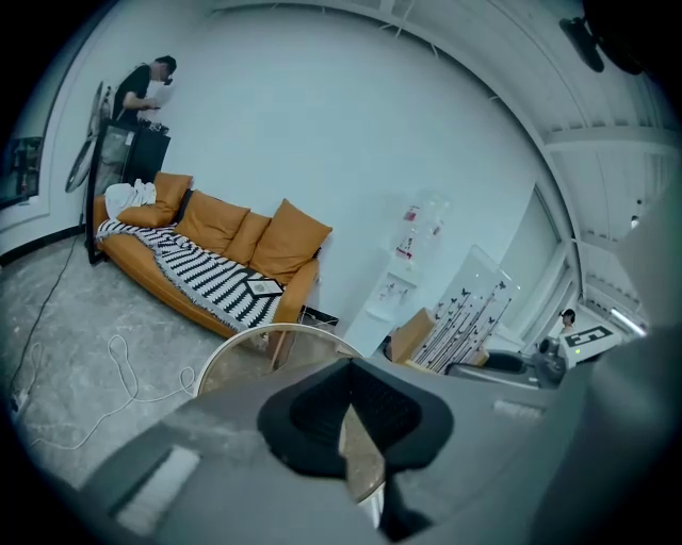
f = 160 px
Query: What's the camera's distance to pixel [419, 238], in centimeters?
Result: Approx. 86.5 cm
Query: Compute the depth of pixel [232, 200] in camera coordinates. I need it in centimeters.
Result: Approx. 96.6 cm
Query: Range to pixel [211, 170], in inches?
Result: Approx. 34.2 in
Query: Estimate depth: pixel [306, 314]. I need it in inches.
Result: Approx. 51.7 in
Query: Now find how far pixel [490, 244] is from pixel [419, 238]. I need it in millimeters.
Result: Approx. 950 mm
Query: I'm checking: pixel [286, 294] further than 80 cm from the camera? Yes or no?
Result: No
